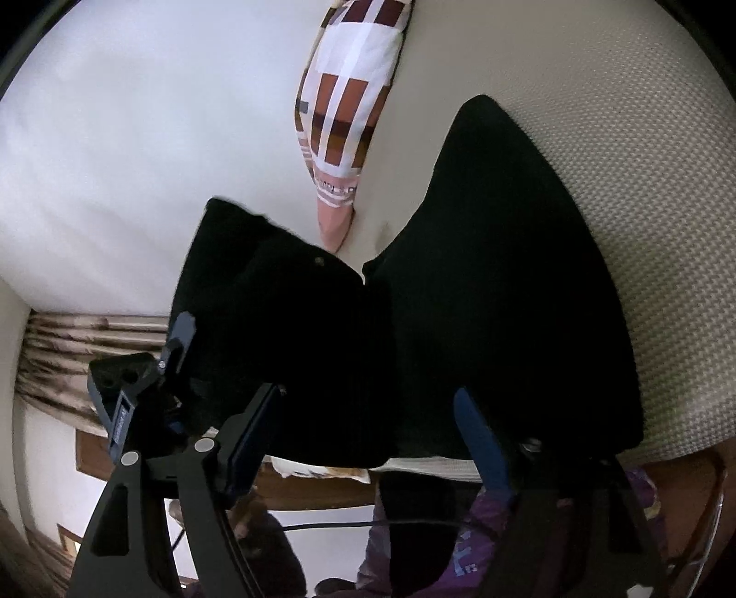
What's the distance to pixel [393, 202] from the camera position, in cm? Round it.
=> Roughly 28 centimeters.
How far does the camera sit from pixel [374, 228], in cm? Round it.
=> Roughly 36 centimeters.
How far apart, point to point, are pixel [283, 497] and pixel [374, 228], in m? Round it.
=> Roughly 1.40 meters.
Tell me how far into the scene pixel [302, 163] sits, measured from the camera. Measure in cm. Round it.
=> Roughly 62 centimeters.
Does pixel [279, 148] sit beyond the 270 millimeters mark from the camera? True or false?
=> True.
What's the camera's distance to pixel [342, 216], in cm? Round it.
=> Roughly 52 centimeters.
